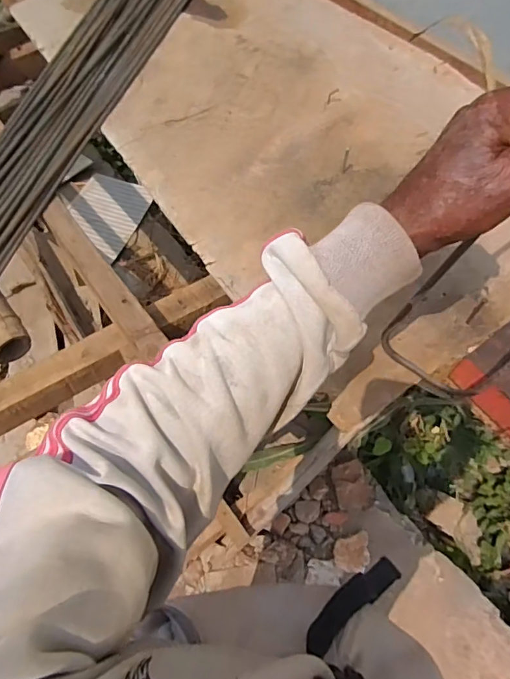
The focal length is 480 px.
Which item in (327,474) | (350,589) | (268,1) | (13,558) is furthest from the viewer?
(327,474)

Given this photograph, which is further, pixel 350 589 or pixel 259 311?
pixel 350 589

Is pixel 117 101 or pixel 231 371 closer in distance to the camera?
pixel 231 371

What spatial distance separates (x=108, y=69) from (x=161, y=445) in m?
0.707

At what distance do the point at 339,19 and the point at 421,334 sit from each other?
604 mm

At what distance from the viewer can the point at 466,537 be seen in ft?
5.907

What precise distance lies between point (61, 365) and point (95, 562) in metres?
0.395

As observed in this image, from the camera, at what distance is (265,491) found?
133.9 cm

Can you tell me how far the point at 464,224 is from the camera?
283 millimetres

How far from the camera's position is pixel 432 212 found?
0.928ft

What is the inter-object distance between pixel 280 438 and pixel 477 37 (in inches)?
43.11

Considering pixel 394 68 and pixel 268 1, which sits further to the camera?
pixel 268 1

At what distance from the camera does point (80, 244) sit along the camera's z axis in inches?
23.96

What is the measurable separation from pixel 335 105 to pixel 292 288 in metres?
0.526

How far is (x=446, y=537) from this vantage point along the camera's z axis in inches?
71.07

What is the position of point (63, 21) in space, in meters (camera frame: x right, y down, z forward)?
(-0.360, -0.599, 0.831)

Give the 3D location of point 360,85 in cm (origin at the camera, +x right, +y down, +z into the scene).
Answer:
(15.7, -38.6, 71.2)

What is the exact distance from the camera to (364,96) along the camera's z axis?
2.303 ft

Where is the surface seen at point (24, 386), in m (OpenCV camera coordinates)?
(-0.276, 0.055, 0.559)

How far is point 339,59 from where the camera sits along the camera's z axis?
746 millimetres

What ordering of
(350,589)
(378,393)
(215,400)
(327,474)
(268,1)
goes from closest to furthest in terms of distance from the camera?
1. (215,400)
2. (350,589)
3. (378,393)
4. (268,1)
5. (327,474)

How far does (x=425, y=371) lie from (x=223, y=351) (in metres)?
0.291

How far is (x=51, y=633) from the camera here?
7.52 inches
